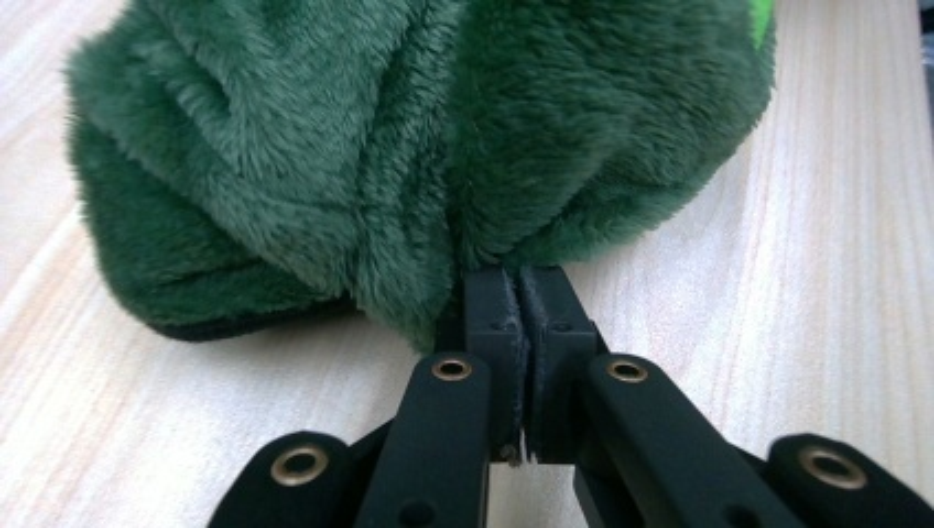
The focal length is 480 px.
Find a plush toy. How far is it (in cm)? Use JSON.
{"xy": [386, 141], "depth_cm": 8.0}
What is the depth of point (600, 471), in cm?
7.1
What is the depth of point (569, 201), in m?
0.093
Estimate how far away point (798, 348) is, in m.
0.119
